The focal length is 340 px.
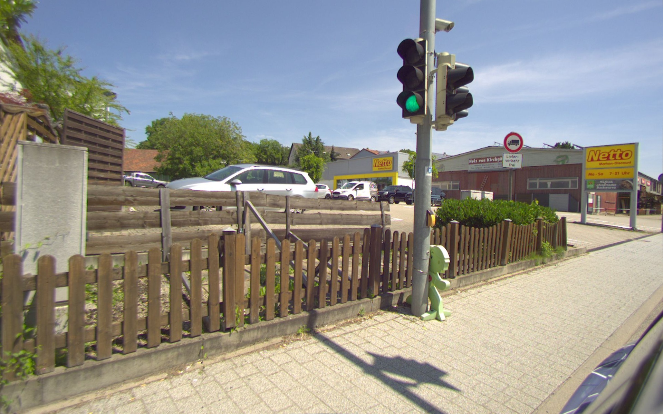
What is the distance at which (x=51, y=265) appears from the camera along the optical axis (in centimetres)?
376

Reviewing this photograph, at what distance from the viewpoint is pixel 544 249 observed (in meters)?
7.46

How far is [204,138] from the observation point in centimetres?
6502

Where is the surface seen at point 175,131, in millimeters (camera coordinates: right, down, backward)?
(-28236, -12759, -63695)

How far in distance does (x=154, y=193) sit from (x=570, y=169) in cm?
4461

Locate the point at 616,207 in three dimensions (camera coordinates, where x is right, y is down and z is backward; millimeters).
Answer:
(37232, 547, -44146)

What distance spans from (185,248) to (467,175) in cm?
4783

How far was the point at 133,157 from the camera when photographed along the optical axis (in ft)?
253

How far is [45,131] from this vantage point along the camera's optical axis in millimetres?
5083

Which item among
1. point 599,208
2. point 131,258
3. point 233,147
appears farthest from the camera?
point 233,147

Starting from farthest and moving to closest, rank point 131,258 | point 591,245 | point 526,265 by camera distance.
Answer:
point 591,245 > point 526,265 > point 131,258

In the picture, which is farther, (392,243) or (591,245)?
(591,245)

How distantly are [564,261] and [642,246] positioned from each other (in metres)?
6.50

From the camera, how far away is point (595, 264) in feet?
25.9

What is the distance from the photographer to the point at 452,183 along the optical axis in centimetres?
4911

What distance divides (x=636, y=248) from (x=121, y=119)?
66.2 feet

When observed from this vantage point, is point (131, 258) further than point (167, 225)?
No

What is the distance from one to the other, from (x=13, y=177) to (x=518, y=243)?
1645 cm

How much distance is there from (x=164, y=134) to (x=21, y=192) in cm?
7217

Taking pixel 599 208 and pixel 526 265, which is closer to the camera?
pixel 526 265

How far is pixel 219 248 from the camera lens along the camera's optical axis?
4879 millimetres

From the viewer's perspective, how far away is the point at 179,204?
15.1 feet

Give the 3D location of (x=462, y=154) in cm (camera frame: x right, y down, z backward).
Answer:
(1886, -652, -4768)
